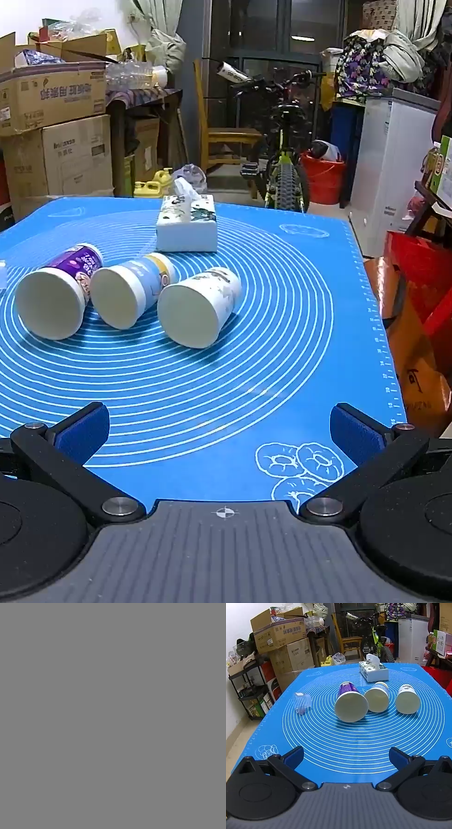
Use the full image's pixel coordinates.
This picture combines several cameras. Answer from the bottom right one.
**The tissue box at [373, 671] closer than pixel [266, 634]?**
Yes

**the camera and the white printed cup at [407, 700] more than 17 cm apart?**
Yes

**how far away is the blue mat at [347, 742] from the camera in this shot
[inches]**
Approximately 11.0 in

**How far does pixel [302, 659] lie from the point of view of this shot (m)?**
Approximately 1.124 m

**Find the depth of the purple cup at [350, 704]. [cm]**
Approximately 29.6 cm

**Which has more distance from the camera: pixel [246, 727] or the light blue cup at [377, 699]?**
Pixel [246, 727]

